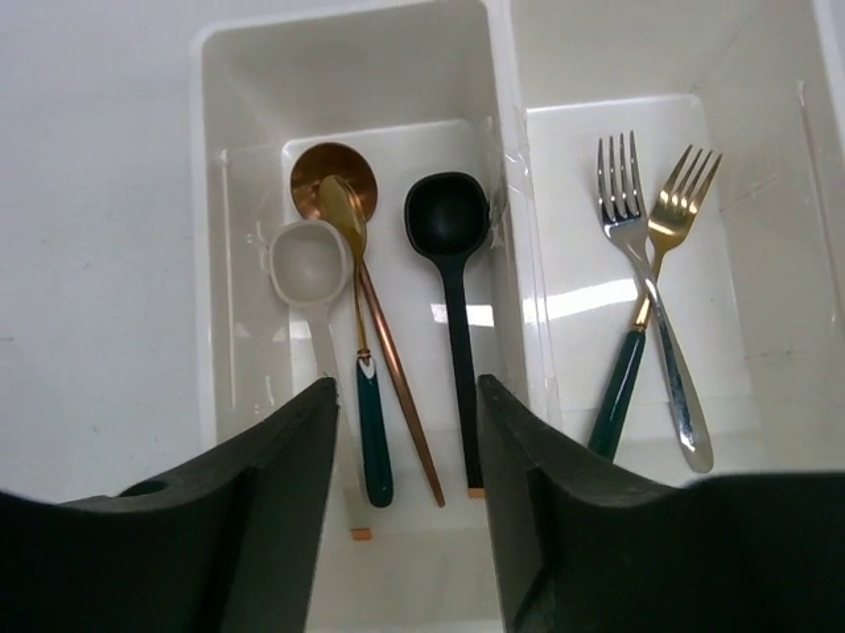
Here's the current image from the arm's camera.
Of the fork at (623,218) and the copper spoon at (326,158), how many sit further left in the photo than the copper spoon at (326,158): one or none?
Answer:
none
After rotating the image 180 degrees, is the fork at (623,218) on the left or right of the copper spoon at (326,158)?
Answer:
left
